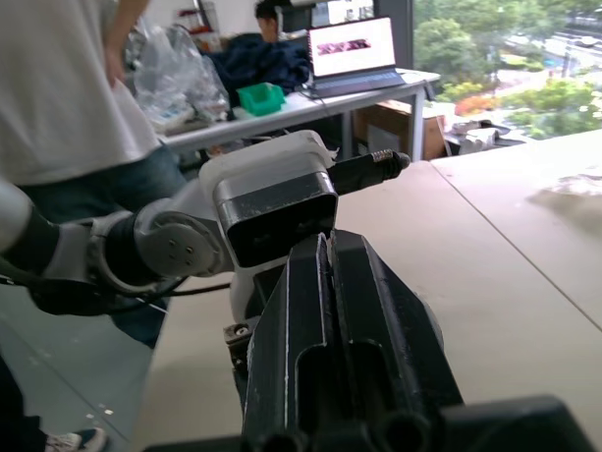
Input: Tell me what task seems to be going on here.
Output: No clear task is under way; the gripper's jaws look closed and hold nothing visible.
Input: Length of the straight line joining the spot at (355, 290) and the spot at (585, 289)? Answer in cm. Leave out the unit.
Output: 38.2
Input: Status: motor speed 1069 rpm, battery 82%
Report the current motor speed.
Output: The motor speed is 1069 rpm.
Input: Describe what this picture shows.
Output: A black gripper extends over a pale tabletop beside a grey and black robot arm, with people, a cluttered desk with an open laptop, and a window showing greenery in the background.
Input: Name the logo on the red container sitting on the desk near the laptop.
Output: The container near the laptop is green, not red, and no logo can be made out on it.
